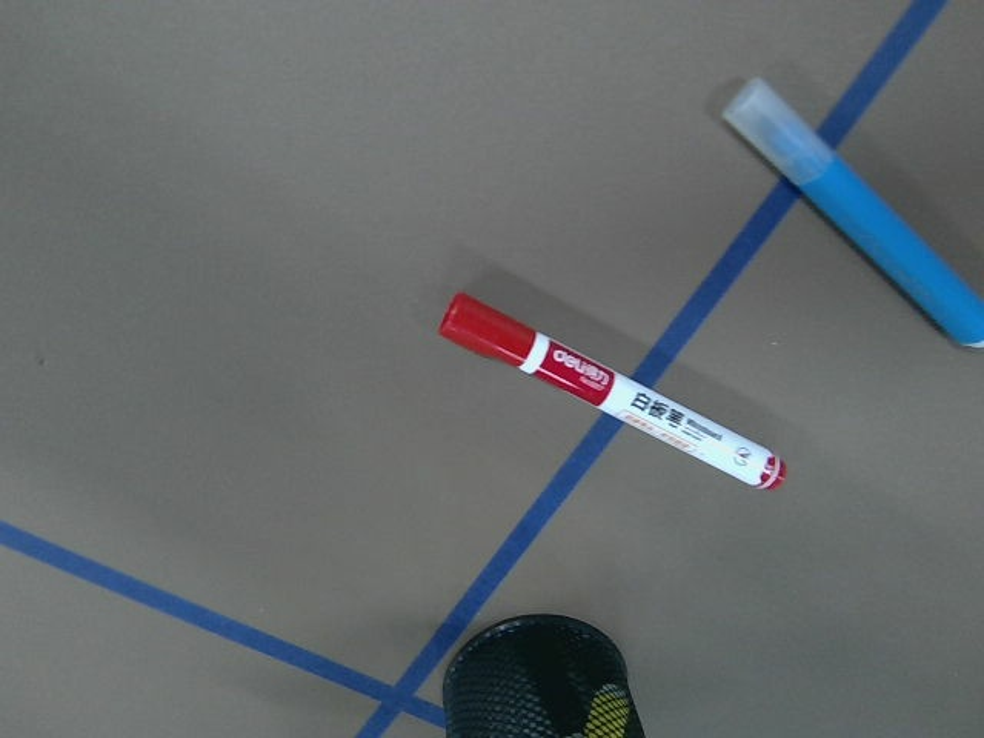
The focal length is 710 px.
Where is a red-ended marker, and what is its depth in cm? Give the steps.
Location: (477, 326)
Endpoints: (606, 412), (624, 377)
Size in the image = √((624 − 606)² + (412 − 377)²) = 39 px
Actual size ≈ 1.4 cm
Depth = focal length × actual size / size in the image = 710 × 1.4 / 39 = 25.5 cm
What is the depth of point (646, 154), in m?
0.228
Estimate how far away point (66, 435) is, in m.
0.249
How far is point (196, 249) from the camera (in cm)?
22.9
